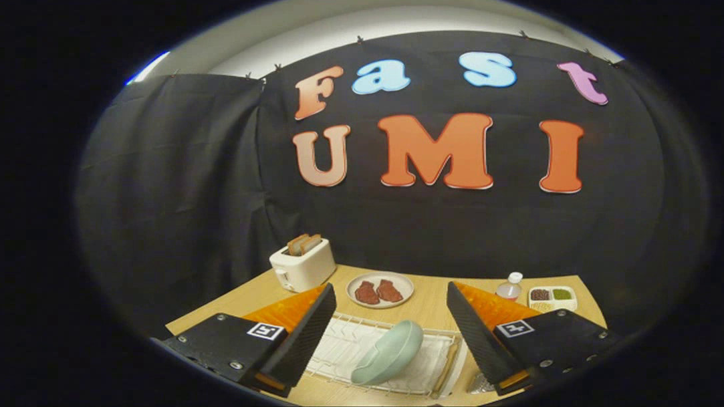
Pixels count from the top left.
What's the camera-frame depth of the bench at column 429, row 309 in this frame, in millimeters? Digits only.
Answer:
492
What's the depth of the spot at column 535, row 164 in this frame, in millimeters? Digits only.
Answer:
472
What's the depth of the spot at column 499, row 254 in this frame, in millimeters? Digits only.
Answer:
558
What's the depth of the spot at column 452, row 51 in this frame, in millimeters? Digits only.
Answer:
490
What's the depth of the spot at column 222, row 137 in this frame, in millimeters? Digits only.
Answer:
798
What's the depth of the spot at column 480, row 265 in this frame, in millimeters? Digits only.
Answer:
595
